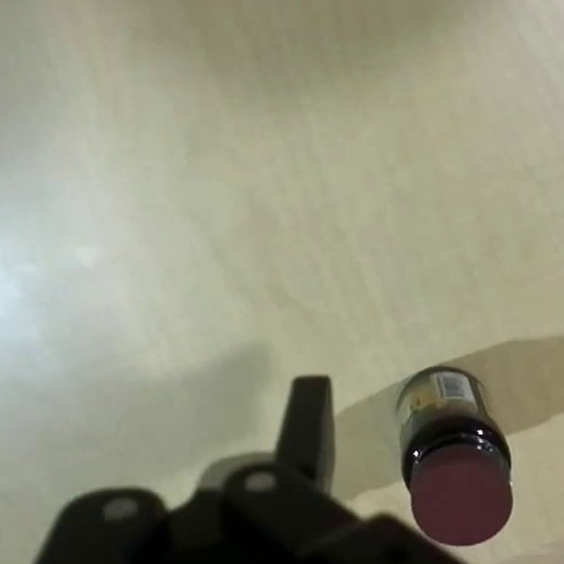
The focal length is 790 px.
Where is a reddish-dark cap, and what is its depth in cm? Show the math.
Position in the image: (462, 482)
Edge pixels: (410, 495), (511, 495)
Size in pixels = 511 − 410 = 101 px
Physical size ≈ 4.0 cm
Depth = focal length × physical size / size in pixels = 790 × 4.0 / 101 = 31.3 cm
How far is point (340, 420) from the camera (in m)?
0.400
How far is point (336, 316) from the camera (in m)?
0.385
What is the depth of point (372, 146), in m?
0.363
